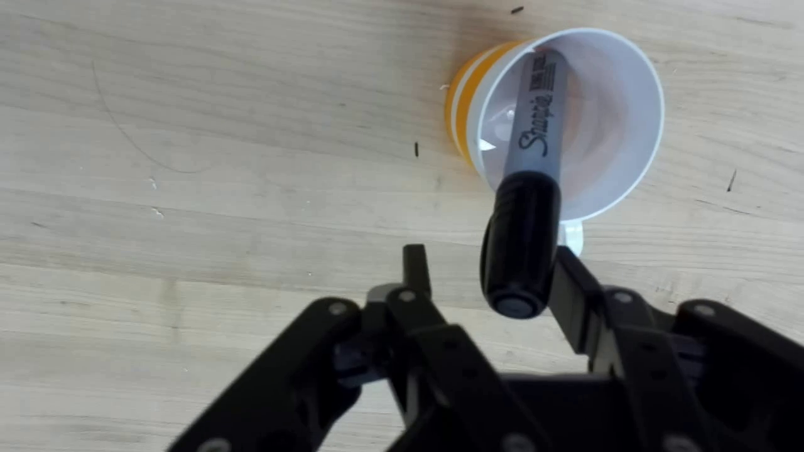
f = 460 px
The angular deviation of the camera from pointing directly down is 20 deg.
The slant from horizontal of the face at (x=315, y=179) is 0 deg.
